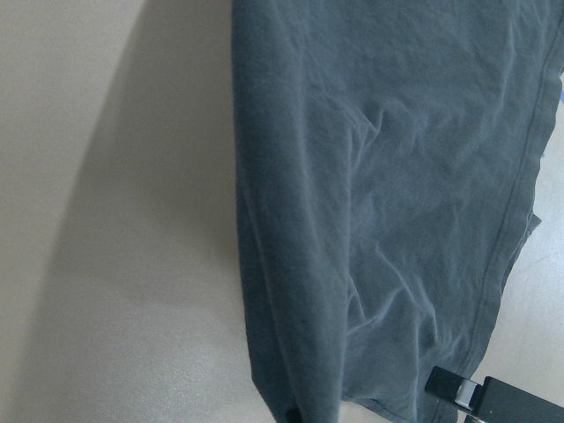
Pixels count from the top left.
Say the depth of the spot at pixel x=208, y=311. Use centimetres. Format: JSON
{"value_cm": 23.6}
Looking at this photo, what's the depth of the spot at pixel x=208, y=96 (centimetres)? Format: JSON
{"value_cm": 22.4}
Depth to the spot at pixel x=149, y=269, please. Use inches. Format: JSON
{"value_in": 8.5}
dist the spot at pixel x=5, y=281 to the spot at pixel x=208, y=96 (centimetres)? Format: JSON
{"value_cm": 13.3}
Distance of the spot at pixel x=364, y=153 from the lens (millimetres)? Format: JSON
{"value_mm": 279}
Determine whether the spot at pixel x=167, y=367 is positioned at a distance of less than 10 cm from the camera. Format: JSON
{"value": false}
